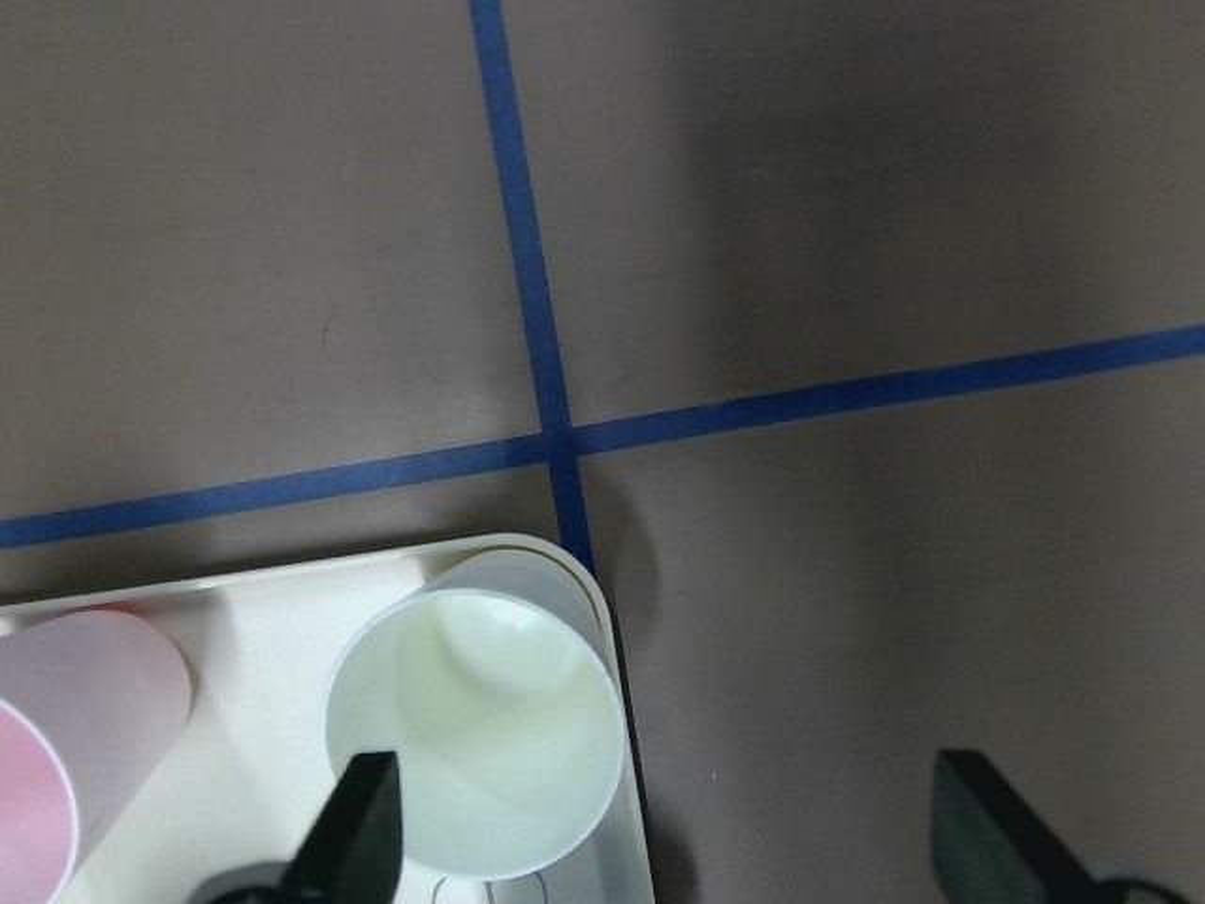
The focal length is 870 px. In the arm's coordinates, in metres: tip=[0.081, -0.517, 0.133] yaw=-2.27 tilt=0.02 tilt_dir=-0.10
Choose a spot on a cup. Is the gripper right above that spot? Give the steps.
Cup: pixel (95, 686)
Going straight down, the gripper lands at: (651, 583)
Gap right in the image ≈ -0.159 m
Gap up in the image ≈ -0.012 m
Image right, in the arm's axes = (cos(yaw), sin(yaw)) = (cos(-2.27), sin(-2.27)) = (-0.644, -0.765)
Image up, in the arm's axes = (-sin(yaw), cos(yaw)) = (0.765, -0.644)
Move = gap right × image right + gap up × image up = -0.159 × (-0.644, -0.765) + (-0.012) × (0.765, -0.644) = (0.093, 0.129) m
Target = tip + move = (0.081, -0.517) + (0.093, 0.129) = (0.174, -0.388) m
Length of the move = √(0.093² + 0.129²) = 0.159 m
Lined up (within 0.02 m)? 0.159 ≥ 0.02, so no
